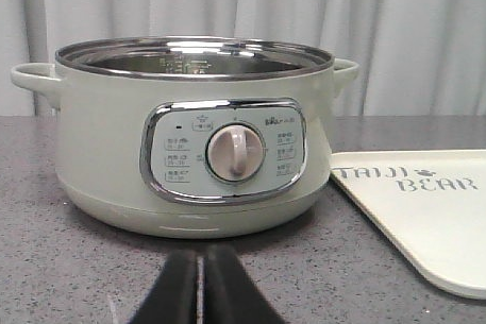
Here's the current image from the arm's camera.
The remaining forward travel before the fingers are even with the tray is 307 mm.
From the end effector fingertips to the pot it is 238 mm.
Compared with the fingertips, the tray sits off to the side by 240 mm right.
